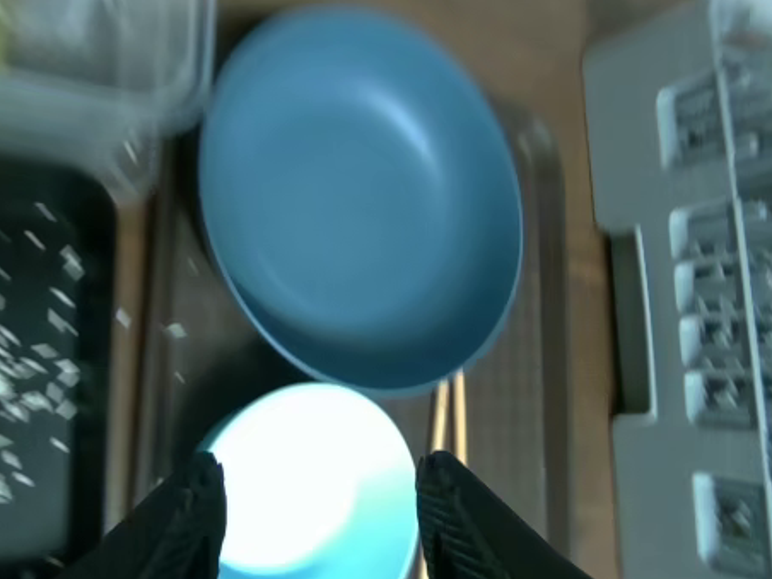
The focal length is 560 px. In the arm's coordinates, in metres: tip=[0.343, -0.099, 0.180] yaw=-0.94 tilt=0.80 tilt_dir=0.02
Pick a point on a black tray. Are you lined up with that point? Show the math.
Black tray: pixel (33, 532)
Spot straight below the gripper: (109, 416)
Gap right in the picture ≈ -0.026 m
Gap up in the picture ≈ -0.048 m
Picture right, in the arm's axes = (cos(yaw), sin(yaw)) = (cos(-0.94), sin(-0.94)) = (0.590, -0.808)
Picture up, in the arm's axes = (-sin(yaw), cos(yaw)) = (0.808, 0.590)
Move = gap right · picture right + gap up · picture up = -0.026 · (0.590, -0.808) + (-0.048) · (0.808, 0.590) = (-0.054, -0.007) m
Goal = tip + move = (0.343, -0.099) + (-0.054, -0.007) = (0.289, -0.106) m
Distance to move = √((-0.054)² + (-0.007)²) = 0.054 m
Lined up (within 0.02 m)? 0.054 ≥ 0.02, so no
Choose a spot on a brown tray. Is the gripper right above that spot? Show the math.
Brown tray: pixel (212, 366)
Spot straight below the gripper: (109, 416)
Gap right in the picture ≈ 0.049 m
Gap up in the picture ≈ 0.023 m
Picture right, in the arm's axes = (cos(yaw), sin(yaw)) = (cos(-0.94), sin(-0.94)) = (0.590, -0.808)
Picture up, in the arm's axes = (-sin(yaw), cos(yaw)) = (0.808, 0.590)
Move = gap right · picture right + gap up · picture up = 0.049 · (0.590, -0.808) + 0.023 · (0.808, 0.590) = (0.047, -0.026) m
Goal = tip + move = (0.343, -0.099) + (0.047, -0.026) = (0.390, -0.125) m
Distance to move = √(0.047² + (-0.026)²) = 0.054 m
Lined up (within 0.02 m)? 0.054 ≥ 0.02, so no
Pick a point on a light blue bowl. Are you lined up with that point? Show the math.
Light blue bowl: pixel (309, 451)
Spot straight below the gripper: (109, 416)
Gap right in the picture ≈ 0.104 m
Gap up in the picture ≈ -0.020 m
Picture right, in the arm's axes = (cos(yaw), sin(yaw)) = (cos(-0.94), sin(-0.94)) = (0.590, -0.808)
Picture up, in the arm's axes = (-sin(yaw), cos(yaw)) = (0.808, 0.590)
Move = gap right · picture right + gap up · picture up = 0.104 · (0.590, -0.808) + (-0.020) · (0.808, 0.590) = (0.045, -0.096) m
Goal = tip + move = (0.343, -0.099) + (0.045, -0.096) = (0.388, -0.195) m
Distance to move = √(0.045² + (-0.096)²) = 0.106 m
Lined up (within 0.02 m)? 0.106 ≥ 0.02, so no
